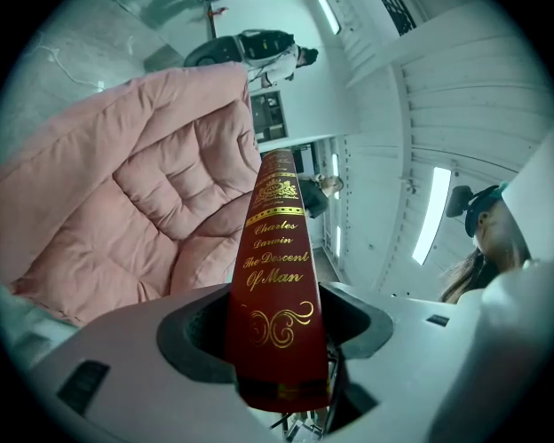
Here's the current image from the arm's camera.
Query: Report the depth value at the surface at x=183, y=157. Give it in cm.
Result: Estimated at 34.7 centimetres.
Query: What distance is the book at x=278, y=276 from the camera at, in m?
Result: It's 0.086 metres away.
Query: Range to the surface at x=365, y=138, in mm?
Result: 2074 millimetres.
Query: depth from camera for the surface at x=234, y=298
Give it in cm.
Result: About 8.4 centimetres from the camera.
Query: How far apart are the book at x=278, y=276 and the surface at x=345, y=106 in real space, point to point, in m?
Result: About 3.138 metres.
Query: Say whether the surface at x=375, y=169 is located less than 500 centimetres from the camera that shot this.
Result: yes
